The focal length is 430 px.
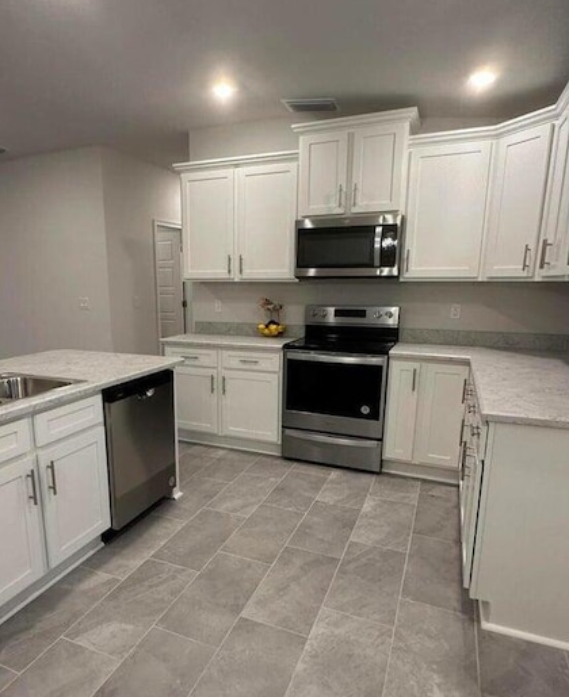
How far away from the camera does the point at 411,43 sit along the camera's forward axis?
241 centimetres

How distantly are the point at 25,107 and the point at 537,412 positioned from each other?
13.4 feet

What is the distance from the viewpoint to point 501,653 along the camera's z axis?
1867 mm

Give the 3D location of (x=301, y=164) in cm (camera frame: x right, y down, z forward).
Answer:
(11, -144, 328)

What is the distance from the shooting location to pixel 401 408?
125 inches

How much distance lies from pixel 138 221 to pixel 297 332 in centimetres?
261

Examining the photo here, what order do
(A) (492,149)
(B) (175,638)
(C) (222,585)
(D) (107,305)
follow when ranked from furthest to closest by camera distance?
1. (D) (107,305)
2. (A) (492,149)
3. (C) (222,585)
4. (B) (175,638)

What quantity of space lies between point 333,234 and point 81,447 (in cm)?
228

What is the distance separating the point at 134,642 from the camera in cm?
172

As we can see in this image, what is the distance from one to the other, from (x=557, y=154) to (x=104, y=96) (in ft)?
10.1

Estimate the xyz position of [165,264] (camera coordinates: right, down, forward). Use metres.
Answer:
(-1.65, -1.16, 5.63)

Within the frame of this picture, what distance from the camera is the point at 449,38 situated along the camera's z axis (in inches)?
92.7

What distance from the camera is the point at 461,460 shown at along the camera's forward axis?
291cm

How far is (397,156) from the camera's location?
3098 millimetres

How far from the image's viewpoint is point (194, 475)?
319cm

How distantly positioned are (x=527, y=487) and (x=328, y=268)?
6.45 feet

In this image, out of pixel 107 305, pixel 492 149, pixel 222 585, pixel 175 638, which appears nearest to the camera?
pixel 175 638

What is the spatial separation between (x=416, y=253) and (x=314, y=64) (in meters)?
1.48

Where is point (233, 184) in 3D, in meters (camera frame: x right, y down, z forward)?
(-0.45, -1.39, 3.52)

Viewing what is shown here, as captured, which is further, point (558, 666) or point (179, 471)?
point (179, 471)

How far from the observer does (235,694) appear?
61.4 inches

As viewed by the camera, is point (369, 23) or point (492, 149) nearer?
point (369, 23)

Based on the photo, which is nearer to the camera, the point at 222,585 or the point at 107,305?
the point at 222,585
